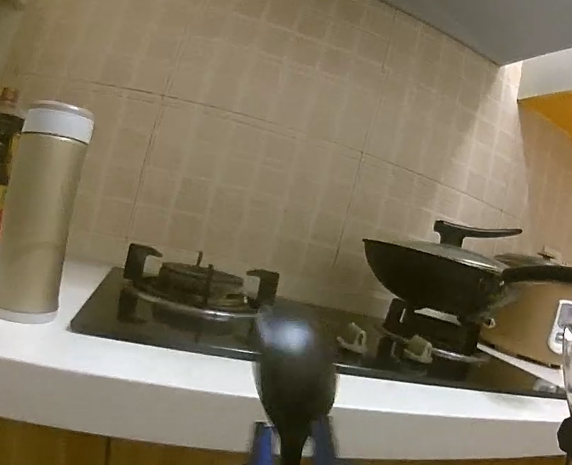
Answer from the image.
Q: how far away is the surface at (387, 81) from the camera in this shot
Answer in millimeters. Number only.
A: 988
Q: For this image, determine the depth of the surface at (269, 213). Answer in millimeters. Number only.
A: 927
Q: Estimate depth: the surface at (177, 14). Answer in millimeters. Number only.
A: 845
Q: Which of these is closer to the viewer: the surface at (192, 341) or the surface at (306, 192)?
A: surface at (192, 341)
